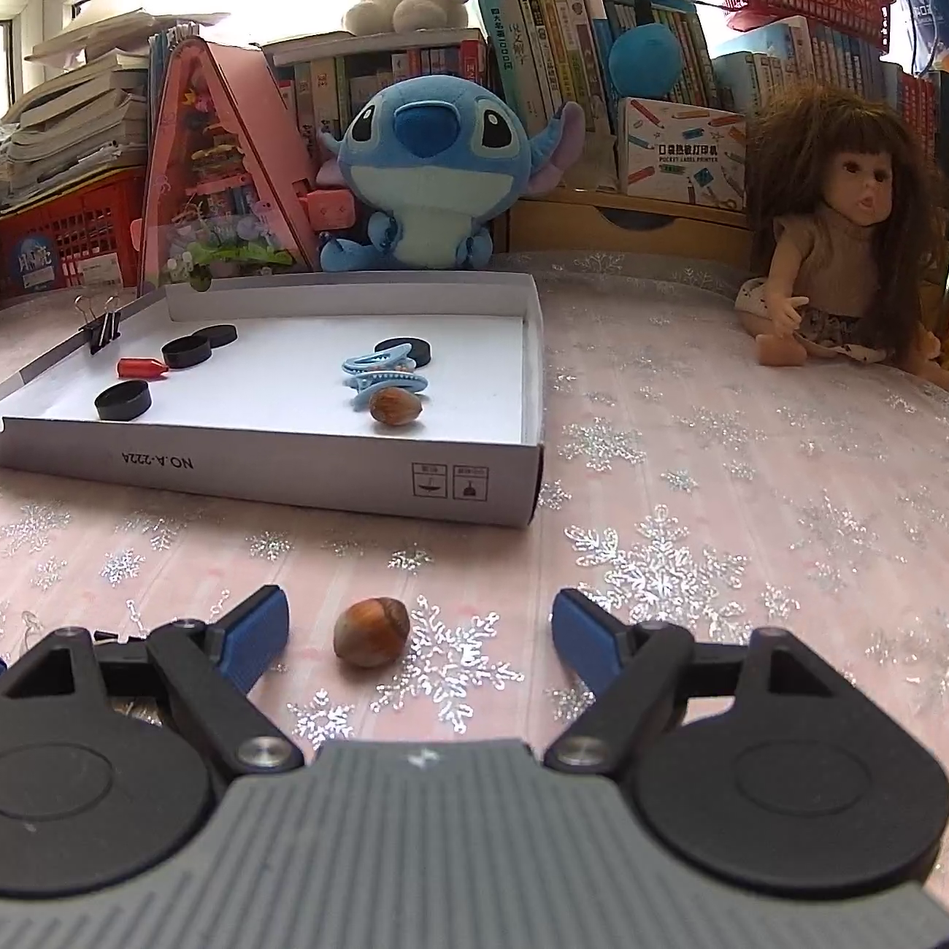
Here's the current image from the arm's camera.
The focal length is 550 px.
Seen from the camera, the blue hair clip lies at a depth of 0.291 meters.
A gripper closing on the hazelnut needs an opening of about 0.021 meters.
The distance between the lens and the hazelnut is 0.146 meters.
The hazelnut at [372, 631] and the blue hair clip at [380, 362] are 0.177 meters apart.
